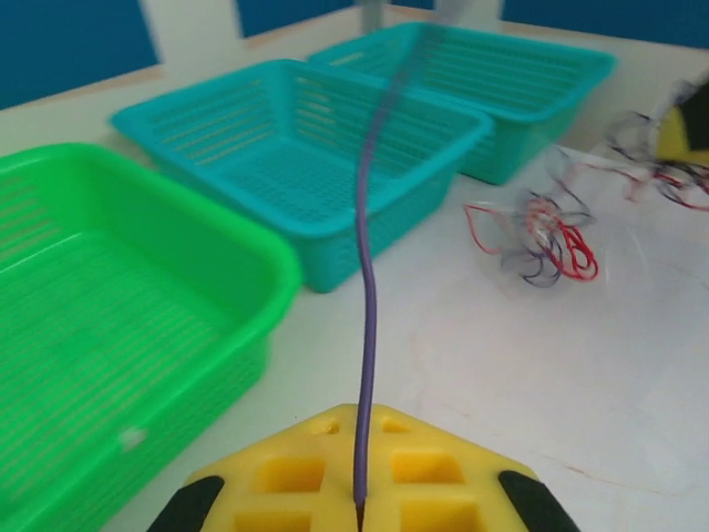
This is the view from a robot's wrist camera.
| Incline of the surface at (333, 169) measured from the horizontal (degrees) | 1 |
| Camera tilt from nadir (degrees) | 48 |
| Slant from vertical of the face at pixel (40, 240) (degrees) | 19 |
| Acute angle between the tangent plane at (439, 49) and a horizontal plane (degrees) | 81 |
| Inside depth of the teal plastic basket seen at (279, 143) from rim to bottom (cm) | 10.1 |
